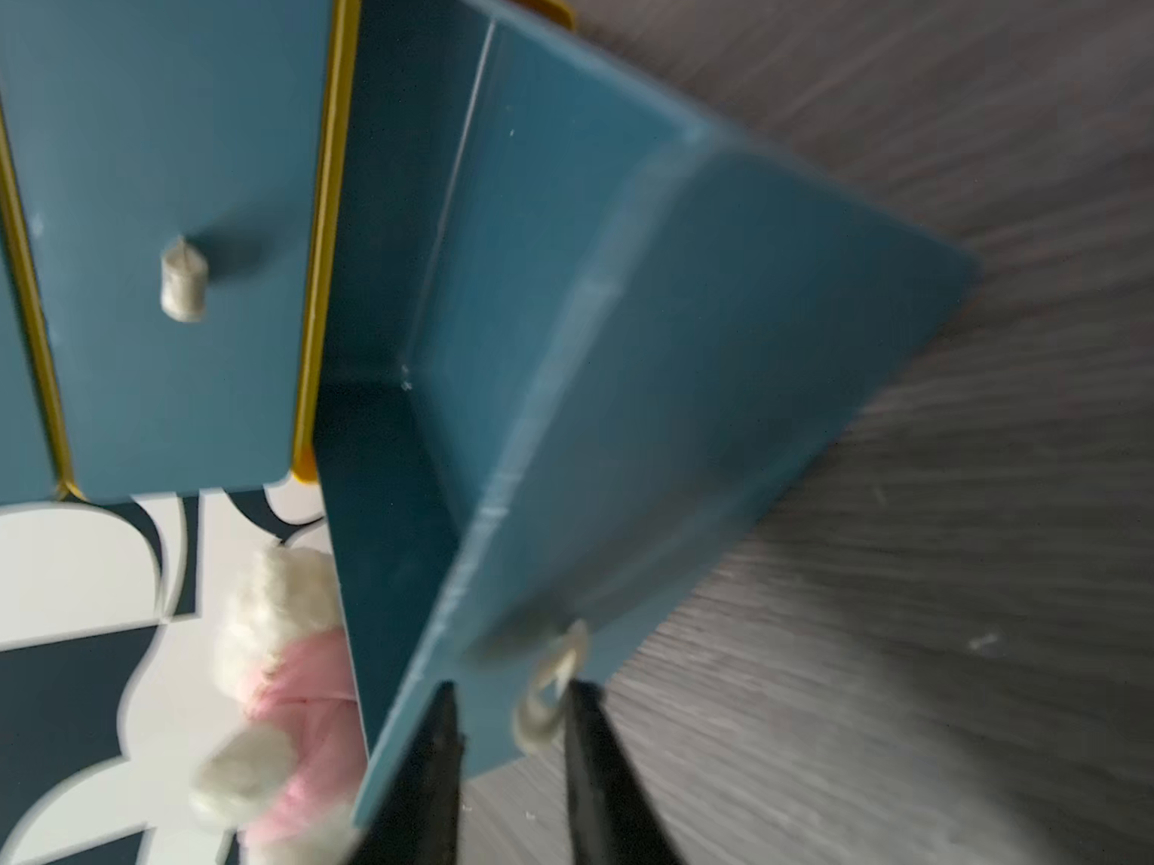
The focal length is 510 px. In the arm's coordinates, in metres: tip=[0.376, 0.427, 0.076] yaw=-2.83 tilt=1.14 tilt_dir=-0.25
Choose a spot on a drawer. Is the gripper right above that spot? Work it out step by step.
Drawer: pixel (155, 62)
Going straight down, the gripper lands at: (732, 649)
Gap right in the picture: about -0.062 m
Gap up in the picture: about 0.131 m
Picture right, in the arm's axes = (cos(yaw), sin(yaw)) = (cos(-2.83), sin(-2.83)) = (-0.952, -0.307)
Picture up, in the arm's axes = (-sin(yaw), cos(yaw)) = (0.307, -0.952)
Move = gap right * picture right + gap up * picture up = -0.062 * (-0.952, -0.307) + 0.131 * (0.307, -0.952) = (0.099, -0.106) m
New position = tip + move = (0.376, 0.427) + (0.099, -0.106) = (0.475, 0.321) m
Length of the move = sqrt(0.099^2 + (-0.106)^2) = 0.145 m
Lined up (within 0.02 m)? 0.145 >= 0.02, so no
